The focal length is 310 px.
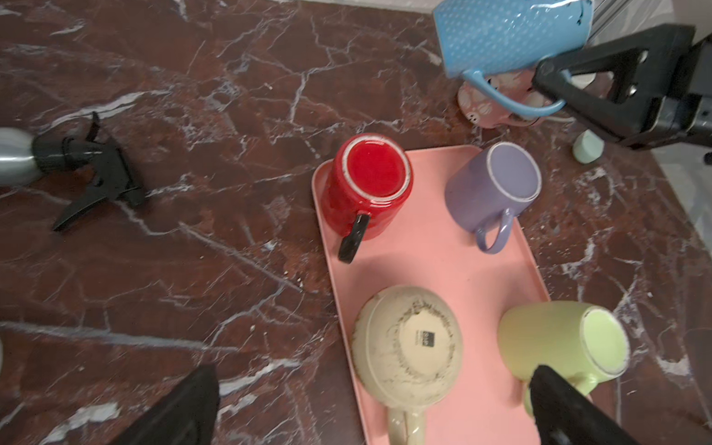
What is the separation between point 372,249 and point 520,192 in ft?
0.587

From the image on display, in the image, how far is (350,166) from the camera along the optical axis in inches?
11.70

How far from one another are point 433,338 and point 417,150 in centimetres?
24.3

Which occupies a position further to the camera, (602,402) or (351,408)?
(602,402)

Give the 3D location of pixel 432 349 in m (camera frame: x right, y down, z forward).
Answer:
(0.064, 0.096, 0.253)

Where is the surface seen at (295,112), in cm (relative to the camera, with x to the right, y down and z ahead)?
(-7.7, -13.6, 40.7)

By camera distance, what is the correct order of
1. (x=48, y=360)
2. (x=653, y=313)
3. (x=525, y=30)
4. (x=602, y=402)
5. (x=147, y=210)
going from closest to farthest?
(x=525, y=30) < (x=48, y=360) < (x=147, y=210) < (x=602, y=402) < (x=653, y=313)

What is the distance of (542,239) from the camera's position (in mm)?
434

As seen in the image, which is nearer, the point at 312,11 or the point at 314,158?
the point at 314,158

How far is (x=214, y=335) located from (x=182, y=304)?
0.042m

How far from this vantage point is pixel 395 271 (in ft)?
1.193

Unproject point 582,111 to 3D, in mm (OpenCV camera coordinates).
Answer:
(170, -78, 217)

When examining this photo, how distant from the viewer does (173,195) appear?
0.339 meters

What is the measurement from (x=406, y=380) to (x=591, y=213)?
0.432 m

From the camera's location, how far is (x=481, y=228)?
38.3 centimetres

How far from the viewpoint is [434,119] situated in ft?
1.508

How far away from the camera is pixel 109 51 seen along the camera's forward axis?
0.376 meters

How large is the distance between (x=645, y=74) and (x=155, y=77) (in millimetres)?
475

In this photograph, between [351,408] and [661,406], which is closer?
[351,408]

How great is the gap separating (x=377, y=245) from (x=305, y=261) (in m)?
0.084

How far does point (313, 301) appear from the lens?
33.6 cm

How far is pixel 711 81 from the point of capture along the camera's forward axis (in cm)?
16.1

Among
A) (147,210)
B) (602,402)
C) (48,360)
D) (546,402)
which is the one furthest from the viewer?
(602,402)
